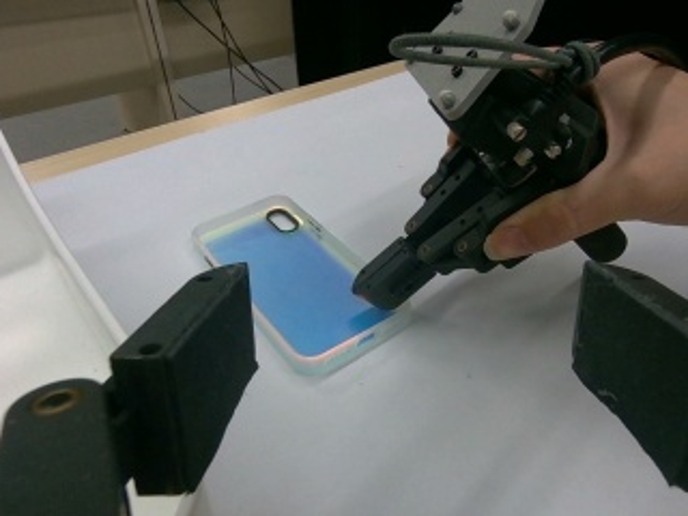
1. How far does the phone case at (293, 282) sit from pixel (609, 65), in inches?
About 7.7 inches.
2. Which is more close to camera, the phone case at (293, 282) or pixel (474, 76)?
Pixel (474, 76).
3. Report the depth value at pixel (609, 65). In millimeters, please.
It's roughly 190 millimeters from the lens.
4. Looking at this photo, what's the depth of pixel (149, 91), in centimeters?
I'd say 168.6 centimeters.
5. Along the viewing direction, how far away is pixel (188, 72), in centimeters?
Roughly 167.0 centimeters from the viewpoint.
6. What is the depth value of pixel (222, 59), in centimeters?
The depth is 171.6 centimeters.
